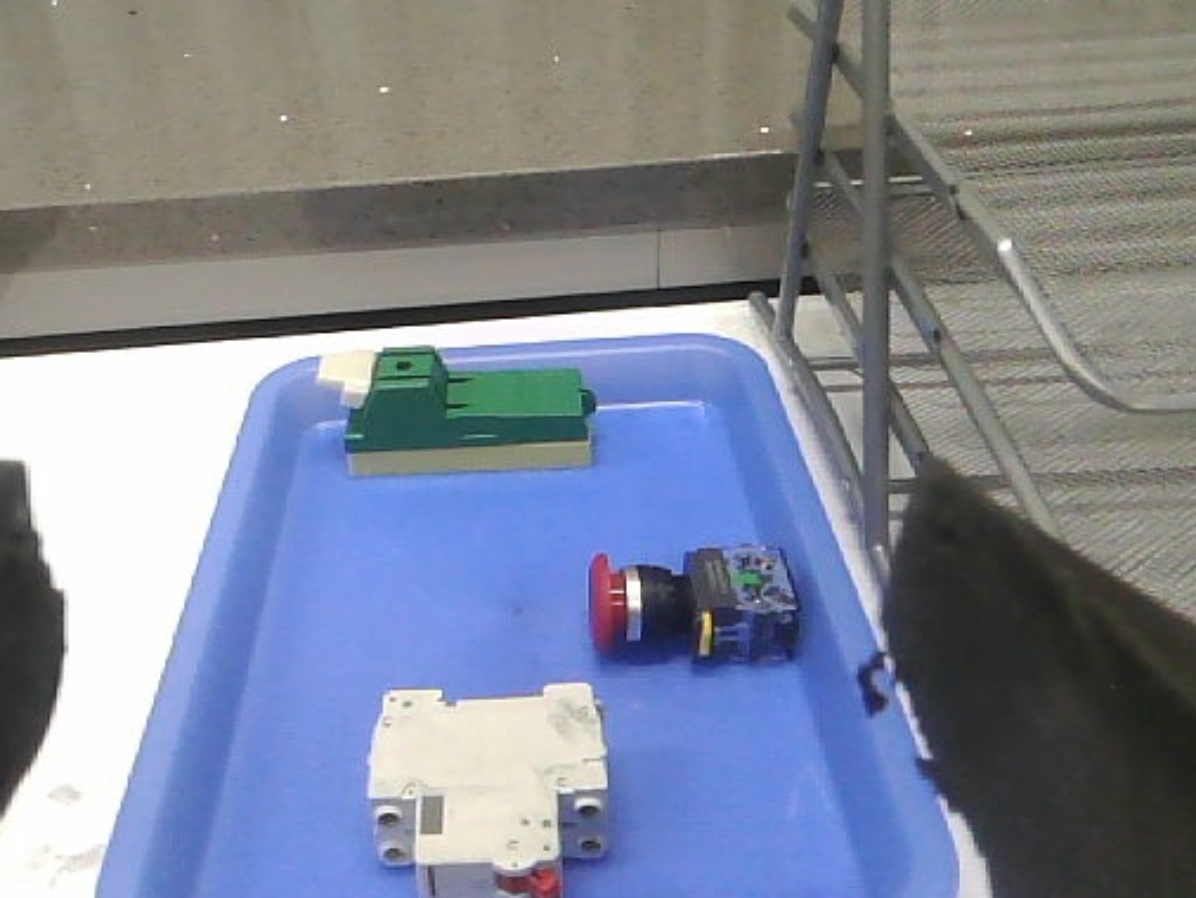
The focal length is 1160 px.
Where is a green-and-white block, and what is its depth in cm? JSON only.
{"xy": [466, 421], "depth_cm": 54.5}
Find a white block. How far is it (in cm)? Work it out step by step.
Pixel: (483, 776)
Opposite edges: (369, 796), (608, 796)
Apparent span = 608 - 369 = 239 px
True span ≈ 7.4 cm
Distance from the camera = focal length * true span / apparent span = 1160 * 7.4 / 239 = 35.9 cm
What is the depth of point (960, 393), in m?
0.382
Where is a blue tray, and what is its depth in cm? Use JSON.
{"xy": [301, 724], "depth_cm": 43.3}
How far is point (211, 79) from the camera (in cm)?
81.8
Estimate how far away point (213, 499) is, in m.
0.555
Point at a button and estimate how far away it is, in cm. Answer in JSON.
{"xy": [698, 603], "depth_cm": 43.3}
